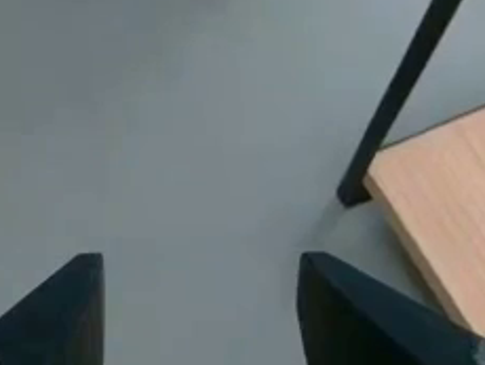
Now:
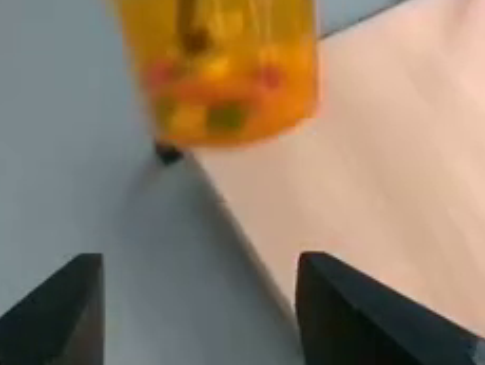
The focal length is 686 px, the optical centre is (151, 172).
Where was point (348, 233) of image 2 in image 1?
out of view
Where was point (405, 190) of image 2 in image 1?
out of view
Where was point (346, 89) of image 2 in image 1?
out of view
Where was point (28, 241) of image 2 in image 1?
[217, 272]
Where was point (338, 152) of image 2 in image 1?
out of view
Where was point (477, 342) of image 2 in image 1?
on the gripper
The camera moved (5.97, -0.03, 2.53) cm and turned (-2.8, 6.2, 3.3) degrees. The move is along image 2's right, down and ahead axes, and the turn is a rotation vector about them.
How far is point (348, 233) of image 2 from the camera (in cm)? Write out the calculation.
Match in image 1: out of view, so can't triangulate
Depth ≈ 30.7 cm
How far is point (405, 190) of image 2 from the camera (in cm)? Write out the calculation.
Match in image 1: out of view, so can't triangulate
Depth ≈ 31.7 cm
